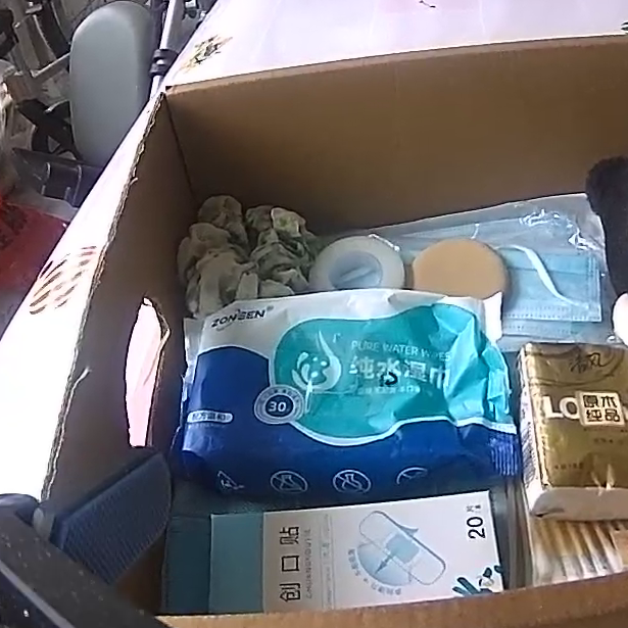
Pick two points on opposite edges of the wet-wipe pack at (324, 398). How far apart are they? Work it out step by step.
Actual size ~ 14.1 cm
Edges: (182, 410), (508, 383)
Size in pixels = sqrt((508 - 182)**2 + (410 - 383)**2) = 327 px
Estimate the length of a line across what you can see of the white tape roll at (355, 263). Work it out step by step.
Actual size ~ 4.8 cm
Edges: (313, 264), (403, 261)
Size in pixels = sqrt((403 - 313)**2 + (264 - 261)**2) = 90 px
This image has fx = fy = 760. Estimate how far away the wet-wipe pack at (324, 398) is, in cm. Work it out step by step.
Distance = focal length * actual size / size in pixels = 760 * 14.1 / 327 = 32.8 cm
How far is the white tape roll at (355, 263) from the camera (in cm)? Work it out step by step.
Distance = focal length * actual size / size in pixels = 760 * 4.8 / 90 = 40.5 cm
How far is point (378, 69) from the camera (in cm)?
38.2
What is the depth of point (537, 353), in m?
0.318
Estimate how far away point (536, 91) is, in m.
0.393
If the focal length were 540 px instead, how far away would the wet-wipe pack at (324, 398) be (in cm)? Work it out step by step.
Distance = focal length * actual size / size in pixels = 540 * 14.1 / 327 = 23.3 cm
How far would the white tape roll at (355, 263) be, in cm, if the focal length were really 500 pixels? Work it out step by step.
Distance = focal length * actual size / size in pixels = 500 * 4.8 / 90 = 26.7 cm
